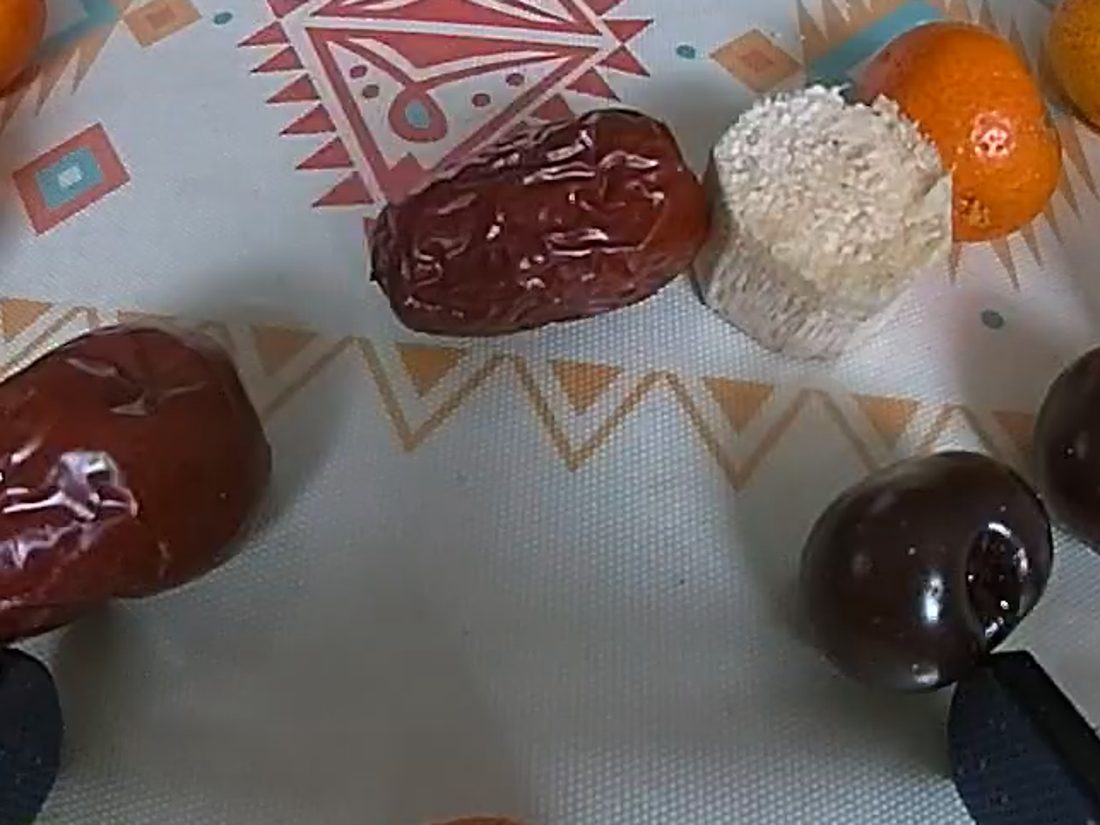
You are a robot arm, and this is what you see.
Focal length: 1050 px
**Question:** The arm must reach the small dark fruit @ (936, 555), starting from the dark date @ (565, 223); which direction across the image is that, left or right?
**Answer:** right

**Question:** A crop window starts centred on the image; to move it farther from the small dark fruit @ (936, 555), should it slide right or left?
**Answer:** left

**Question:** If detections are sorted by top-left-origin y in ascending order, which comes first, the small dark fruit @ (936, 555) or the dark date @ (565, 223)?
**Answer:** the dark date

